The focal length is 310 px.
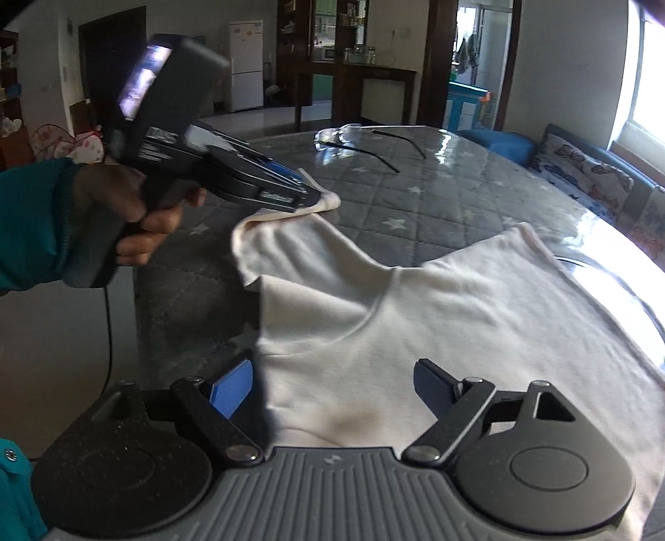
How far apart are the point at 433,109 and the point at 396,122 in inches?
15.34

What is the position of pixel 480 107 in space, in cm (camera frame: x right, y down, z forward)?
(175.1, -215.3, 290.1)

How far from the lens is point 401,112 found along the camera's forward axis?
8.124 ft

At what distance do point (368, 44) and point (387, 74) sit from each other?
55.1 centimetres

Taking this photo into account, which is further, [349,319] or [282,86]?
[282,86]

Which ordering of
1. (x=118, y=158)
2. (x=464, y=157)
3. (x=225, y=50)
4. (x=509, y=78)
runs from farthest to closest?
(x=225, y=50)
(x=509, y=78)
(x=464, y=157)
(x=118, y=158)

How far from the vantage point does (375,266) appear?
227 millimetres

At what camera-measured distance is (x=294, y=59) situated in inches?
147.87

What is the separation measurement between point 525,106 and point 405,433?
2.248 meters

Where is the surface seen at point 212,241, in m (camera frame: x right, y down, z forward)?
(-0.112, -0.043, 0.268)

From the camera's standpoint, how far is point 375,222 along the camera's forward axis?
1.001 ft

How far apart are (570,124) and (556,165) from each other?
1.348ft

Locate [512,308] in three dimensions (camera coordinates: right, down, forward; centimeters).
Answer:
(14.5, 1.7, 21.9)

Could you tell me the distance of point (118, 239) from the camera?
174 mm

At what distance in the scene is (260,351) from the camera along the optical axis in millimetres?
172

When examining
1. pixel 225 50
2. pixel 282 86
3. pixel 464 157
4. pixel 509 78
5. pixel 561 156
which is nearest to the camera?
pixel 464 157

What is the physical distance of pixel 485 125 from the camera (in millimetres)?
3123

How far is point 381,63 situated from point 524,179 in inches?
107.85

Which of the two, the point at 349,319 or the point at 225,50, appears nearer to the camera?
the point at 349,319

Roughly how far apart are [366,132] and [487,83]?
400.0 cm

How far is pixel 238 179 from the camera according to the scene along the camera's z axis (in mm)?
169

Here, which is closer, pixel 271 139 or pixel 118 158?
pixel 118 158

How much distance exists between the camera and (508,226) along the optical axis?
326mm
